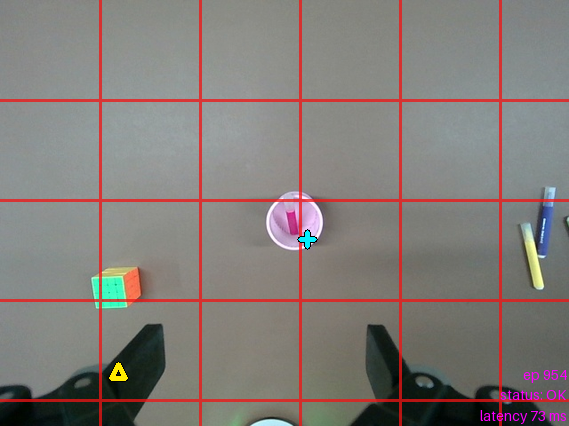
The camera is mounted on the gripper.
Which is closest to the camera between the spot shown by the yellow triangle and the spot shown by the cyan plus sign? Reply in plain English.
The spot shown by the yellow triangle, by the look of it.
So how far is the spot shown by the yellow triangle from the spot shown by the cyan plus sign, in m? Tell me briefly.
Best guess: 0.472 m.
